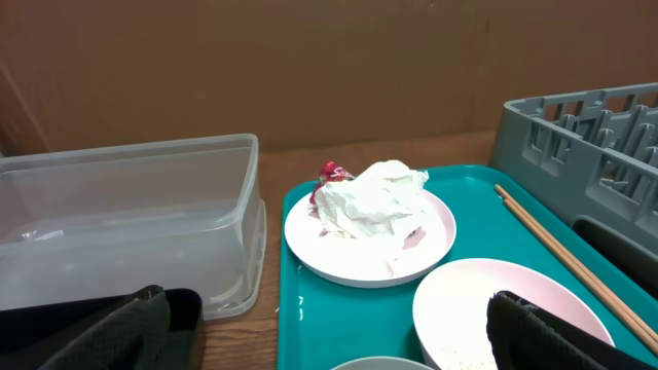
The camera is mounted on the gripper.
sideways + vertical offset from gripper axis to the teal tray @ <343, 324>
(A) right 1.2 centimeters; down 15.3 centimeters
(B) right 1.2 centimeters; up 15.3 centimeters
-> A
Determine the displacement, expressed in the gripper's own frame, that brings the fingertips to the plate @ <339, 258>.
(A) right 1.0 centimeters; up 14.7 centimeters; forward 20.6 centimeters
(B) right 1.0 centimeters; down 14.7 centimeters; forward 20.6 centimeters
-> B
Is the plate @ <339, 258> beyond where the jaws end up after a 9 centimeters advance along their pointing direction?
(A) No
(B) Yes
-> B
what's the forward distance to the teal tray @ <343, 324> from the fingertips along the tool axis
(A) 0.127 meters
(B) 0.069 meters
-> A
